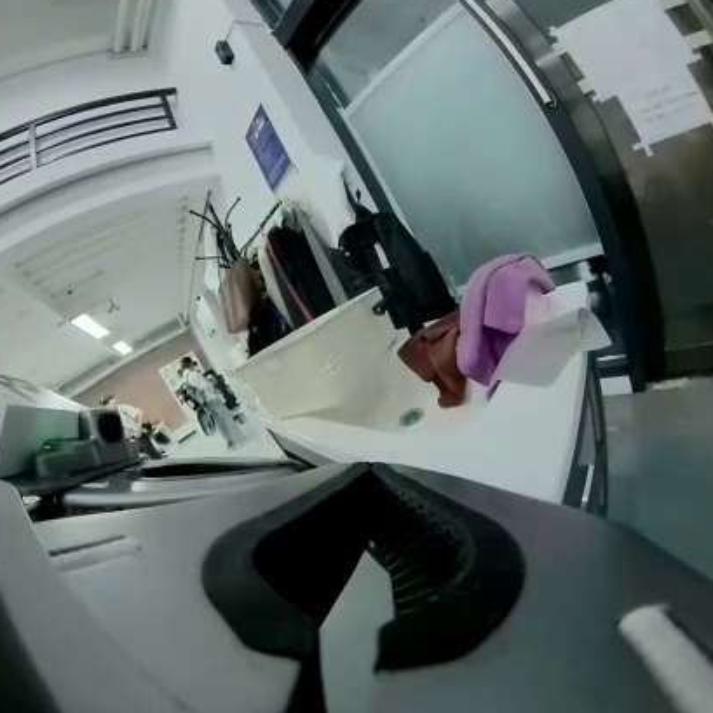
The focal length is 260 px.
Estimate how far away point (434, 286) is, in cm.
85.0
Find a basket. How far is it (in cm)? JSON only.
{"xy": [330, 359], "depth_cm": 44.1}
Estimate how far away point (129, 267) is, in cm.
251.4
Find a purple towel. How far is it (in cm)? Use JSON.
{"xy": [494, 311], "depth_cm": 36.3}
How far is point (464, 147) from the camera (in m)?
1.032
